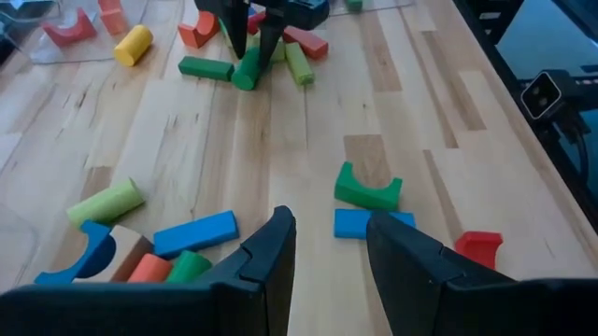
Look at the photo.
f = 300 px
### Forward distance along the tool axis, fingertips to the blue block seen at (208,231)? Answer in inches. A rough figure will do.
6 in

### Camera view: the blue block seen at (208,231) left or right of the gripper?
Left

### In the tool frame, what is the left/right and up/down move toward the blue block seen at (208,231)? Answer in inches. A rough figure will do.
Left 4 in, down 4 in

